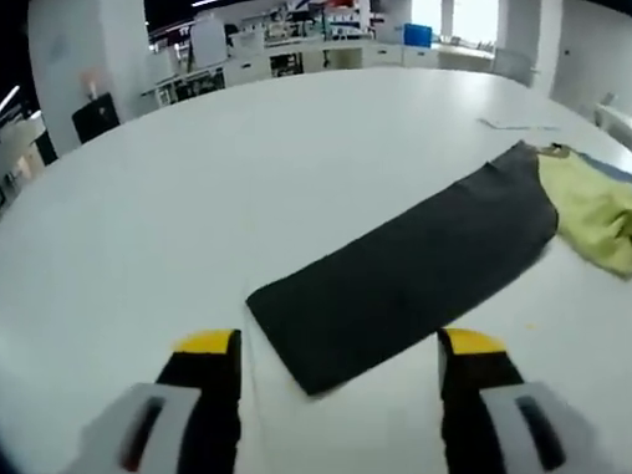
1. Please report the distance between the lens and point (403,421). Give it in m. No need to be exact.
0.12
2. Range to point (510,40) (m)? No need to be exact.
2.47
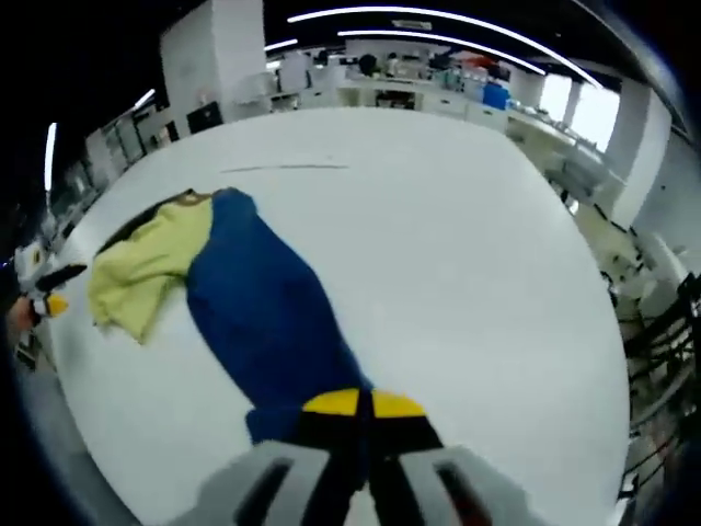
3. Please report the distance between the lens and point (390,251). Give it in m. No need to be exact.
0.23
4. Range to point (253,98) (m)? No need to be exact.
1.66
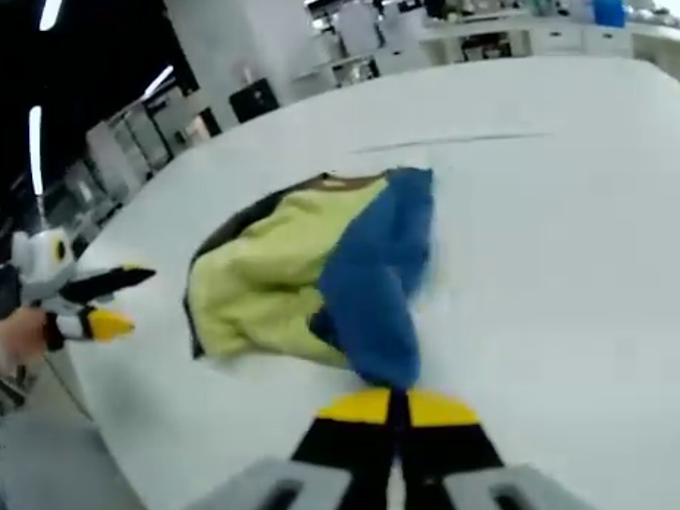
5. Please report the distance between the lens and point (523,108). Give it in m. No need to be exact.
0.42
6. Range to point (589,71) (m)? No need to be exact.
0.46
